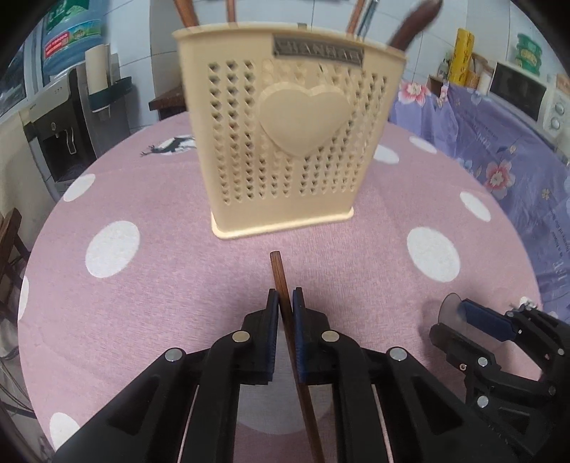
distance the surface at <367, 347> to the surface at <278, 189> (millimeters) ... 127
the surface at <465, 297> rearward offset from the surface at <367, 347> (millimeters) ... 23
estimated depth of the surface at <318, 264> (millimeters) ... 168
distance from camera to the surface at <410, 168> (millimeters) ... 290
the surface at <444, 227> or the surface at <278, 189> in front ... surface at <278, 189>
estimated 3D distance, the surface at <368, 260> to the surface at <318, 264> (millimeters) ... 44
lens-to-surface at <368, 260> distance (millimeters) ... 173
